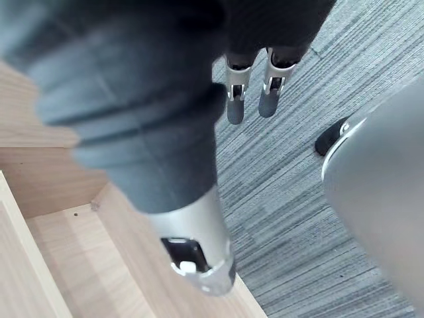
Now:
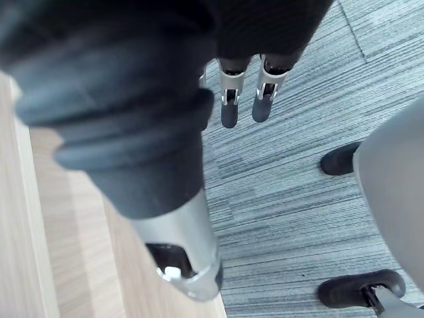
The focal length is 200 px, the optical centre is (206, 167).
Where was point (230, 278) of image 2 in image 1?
[273, 301]
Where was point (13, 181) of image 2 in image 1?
[40, 306]
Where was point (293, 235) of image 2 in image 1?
[317, 241]
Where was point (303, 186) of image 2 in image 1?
[308, 190]
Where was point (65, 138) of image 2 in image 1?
on the gripper
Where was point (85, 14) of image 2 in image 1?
on the gripper
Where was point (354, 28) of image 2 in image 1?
hidden
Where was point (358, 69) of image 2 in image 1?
[316, 68]
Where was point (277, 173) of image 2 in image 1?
[279, 186]
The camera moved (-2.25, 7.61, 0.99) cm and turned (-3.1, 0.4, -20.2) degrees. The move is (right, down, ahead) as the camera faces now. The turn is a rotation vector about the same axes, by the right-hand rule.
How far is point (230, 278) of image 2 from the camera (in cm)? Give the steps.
Same point in image 1: (273, 301)
Lens distortion: small
Corrected for the turn = (273, 301) rotated by (3.1, -0.4, 20.2) degrees = (222, 300)
Parallax in y = 300 − 278 = 22 px
Pixels from centre = 300 − 167 = 133 px
Depth = (focal length × move down − pixels from centre × move ahead) / parallax = (200 × 7.61 − 133 × 0.99) / 22 = (1522 − 131.67) / 22 = 1390.33 / 22 = 63.2 cm
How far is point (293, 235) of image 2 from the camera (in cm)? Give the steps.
Same point in image 1: (317, 241)
Lens distortion: small
Corrected for the turn = (317, 241) rotated by (3.1, -0.4, 20.2) degrees = (283, 261)
Parallax in y = 261 − 235 = 26 px
Pixels from centre = 261 − 167 = 94 px
Depth = (focal length × move down − pixels from centre × move ahead) / parallax = (200 × 7.61 − 94 × 0.99) / 26 = (1522 − 93.06) / 26 = 1428.94 / 26 = 55.0 cm
